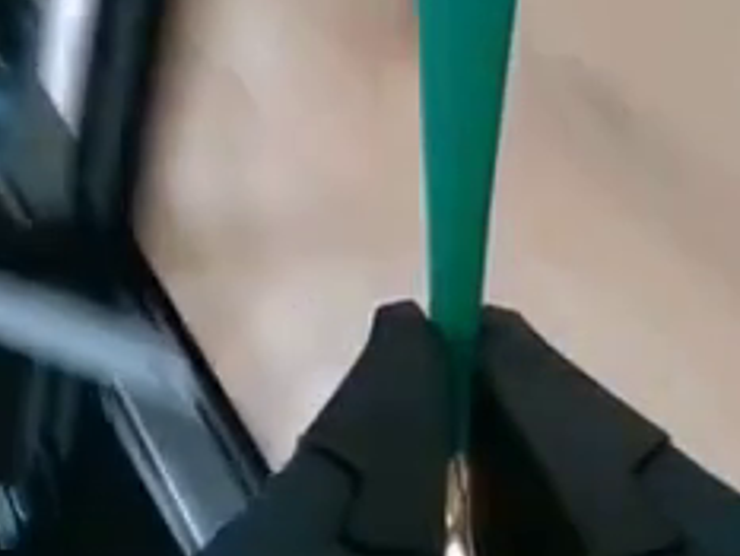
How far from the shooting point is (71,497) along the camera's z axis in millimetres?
671

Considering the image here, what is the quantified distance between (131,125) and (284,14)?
168 millimetres

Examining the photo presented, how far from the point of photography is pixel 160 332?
1.787 ft

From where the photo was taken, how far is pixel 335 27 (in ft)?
1.324

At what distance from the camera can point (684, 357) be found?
27.0cm

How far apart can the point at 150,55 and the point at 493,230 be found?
293 mm

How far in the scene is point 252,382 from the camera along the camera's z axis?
19.51 inches

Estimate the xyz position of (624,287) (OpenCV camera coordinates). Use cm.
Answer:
(7.0, 0.2, 28.6)

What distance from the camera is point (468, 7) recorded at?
0.270 ft

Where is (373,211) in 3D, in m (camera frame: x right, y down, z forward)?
(0.001, -0.026, 0.392)

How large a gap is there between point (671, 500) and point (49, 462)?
62.7 centimetres

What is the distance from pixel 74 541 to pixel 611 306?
482 mm

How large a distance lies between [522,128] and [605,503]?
0.842ft

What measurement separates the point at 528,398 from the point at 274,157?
384 mm

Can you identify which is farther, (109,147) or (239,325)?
(109,147)

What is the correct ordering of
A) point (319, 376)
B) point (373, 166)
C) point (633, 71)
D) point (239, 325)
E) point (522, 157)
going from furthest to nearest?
point (239, 325)
point (319, 376)
point (373, 166)
point (522, 157)
point (633, 71)

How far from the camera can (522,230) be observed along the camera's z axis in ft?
1.047

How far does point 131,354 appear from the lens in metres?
0.531

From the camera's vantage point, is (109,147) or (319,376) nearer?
(319,376)

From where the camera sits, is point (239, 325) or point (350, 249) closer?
point (350, 249)

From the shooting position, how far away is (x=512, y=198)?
0.322 metres

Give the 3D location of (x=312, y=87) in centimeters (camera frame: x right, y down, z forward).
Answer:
(-2.4, -7.9, 42.3)

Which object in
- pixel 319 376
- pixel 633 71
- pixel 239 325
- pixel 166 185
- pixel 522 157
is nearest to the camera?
pixel 633 71
